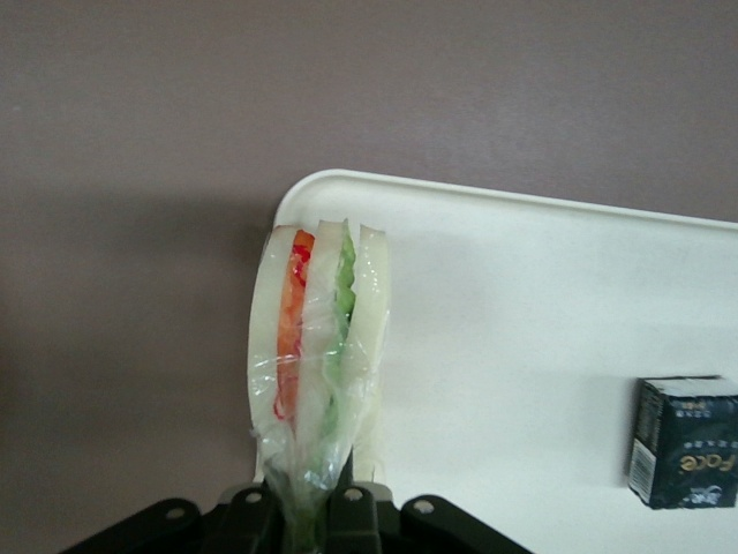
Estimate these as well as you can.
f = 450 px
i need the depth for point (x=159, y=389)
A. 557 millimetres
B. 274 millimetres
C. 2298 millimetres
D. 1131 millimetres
B
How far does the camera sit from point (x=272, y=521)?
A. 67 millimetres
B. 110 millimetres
B
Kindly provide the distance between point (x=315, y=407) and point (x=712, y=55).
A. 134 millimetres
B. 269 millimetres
B
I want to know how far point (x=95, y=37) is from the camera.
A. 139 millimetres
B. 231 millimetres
B
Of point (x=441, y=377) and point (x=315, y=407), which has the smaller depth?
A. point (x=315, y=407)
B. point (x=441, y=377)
A
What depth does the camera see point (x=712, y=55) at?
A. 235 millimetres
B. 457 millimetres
A
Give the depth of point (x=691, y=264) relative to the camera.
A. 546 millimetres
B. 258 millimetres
B
